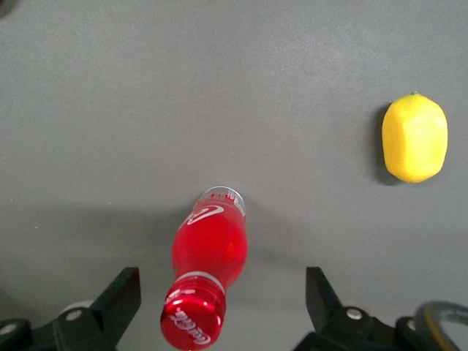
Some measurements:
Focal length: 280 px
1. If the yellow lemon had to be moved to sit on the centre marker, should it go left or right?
left
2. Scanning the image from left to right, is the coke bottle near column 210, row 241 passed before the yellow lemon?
yes
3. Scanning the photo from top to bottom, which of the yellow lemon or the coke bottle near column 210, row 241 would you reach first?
the yellow lemon
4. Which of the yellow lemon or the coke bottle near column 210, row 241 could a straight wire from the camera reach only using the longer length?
the yellow lemon
